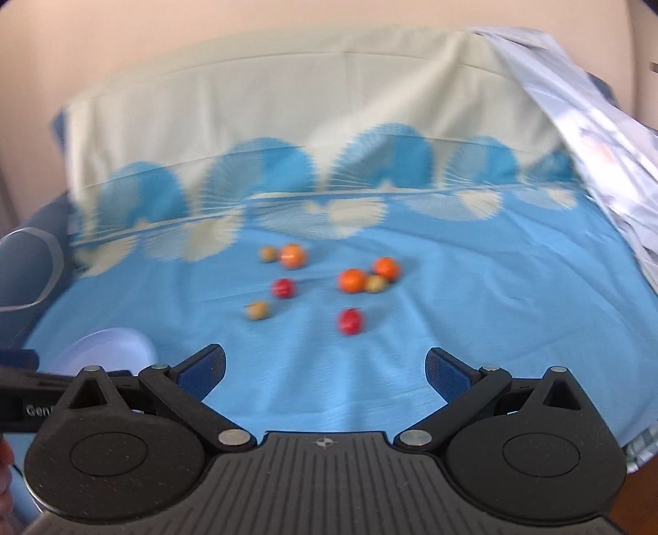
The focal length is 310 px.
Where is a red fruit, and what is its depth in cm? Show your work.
Location: (351, 321)
Edge pixels: (337, 322), (364, 322)
Size in the image = 364 - 337 = 27 px
Physical size ~ 3.2 cm
Distance = focal length * physical size / size in the image = 310 * 3.2 / 27 = 36.7 cm
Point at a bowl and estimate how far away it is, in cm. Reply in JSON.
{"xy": [109, 346], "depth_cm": 34.5}
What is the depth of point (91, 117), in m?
0.485
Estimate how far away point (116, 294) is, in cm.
45.8
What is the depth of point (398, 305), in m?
0.395
